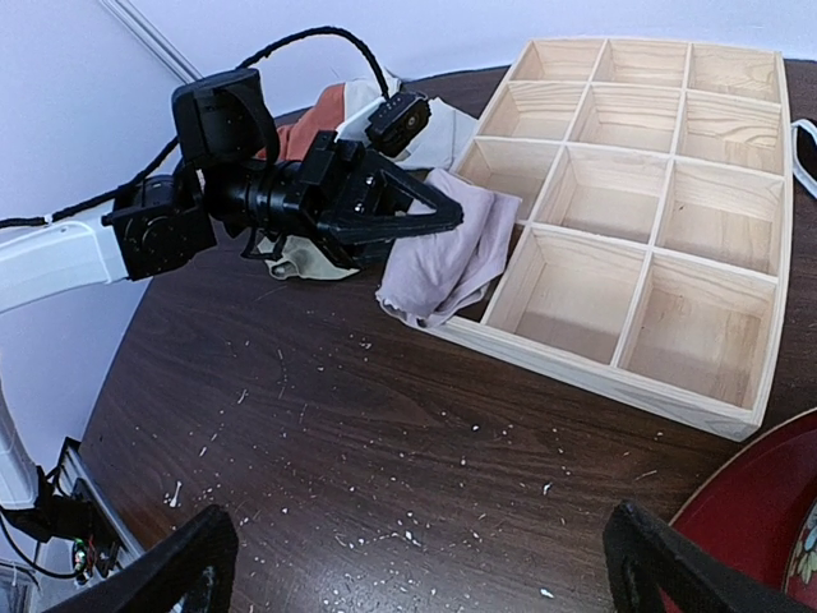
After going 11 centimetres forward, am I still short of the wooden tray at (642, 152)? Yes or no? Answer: Yes.
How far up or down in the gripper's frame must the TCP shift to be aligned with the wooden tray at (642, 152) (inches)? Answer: Up by 3.1 inches.
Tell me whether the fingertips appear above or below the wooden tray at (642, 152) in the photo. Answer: Below.
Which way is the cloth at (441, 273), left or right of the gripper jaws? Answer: Right.
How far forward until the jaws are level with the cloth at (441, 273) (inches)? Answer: 7.7 inches.
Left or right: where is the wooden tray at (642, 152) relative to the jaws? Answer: Right.
